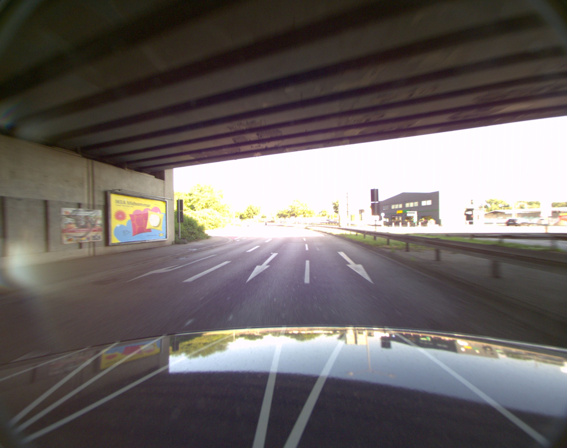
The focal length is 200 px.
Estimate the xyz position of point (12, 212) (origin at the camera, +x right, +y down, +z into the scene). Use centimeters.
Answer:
(-930, -48, 681)

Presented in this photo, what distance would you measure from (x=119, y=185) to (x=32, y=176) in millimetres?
3241

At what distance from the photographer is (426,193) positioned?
43.6m

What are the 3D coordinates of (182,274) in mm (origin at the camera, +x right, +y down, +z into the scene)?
(-3610, 1693, 7033)

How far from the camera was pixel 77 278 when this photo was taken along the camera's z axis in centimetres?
621

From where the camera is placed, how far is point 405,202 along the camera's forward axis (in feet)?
161

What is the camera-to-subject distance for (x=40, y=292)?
5033mm

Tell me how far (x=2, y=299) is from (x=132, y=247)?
6.97 m

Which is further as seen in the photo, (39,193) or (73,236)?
(73,236)

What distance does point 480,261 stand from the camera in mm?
4309

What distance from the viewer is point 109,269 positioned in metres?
7.34

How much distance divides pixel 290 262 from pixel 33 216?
9.71 m

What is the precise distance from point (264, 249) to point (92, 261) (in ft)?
27.6

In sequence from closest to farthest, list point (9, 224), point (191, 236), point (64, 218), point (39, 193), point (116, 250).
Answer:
1. point (9, 224)
2. point (39, 193)
3. point (64, 218)
4. point (116, 250)
5. point (191, 236)

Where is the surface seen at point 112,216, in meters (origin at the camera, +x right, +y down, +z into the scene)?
(-8.64, -0.47, 10.02)

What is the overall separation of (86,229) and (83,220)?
412 millimetres

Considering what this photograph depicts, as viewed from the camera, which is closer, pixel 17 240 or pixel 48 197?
pixel 17 240

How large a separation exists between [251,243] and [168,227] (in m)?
6.53

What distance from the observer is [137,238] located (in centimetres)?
1136

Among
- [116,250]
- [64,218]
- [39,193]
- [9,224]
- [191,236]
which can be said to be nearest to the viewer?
[9,224]

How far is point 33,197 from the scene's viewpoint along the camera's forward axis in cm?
731

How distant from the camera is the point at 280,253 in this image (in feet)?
35.2
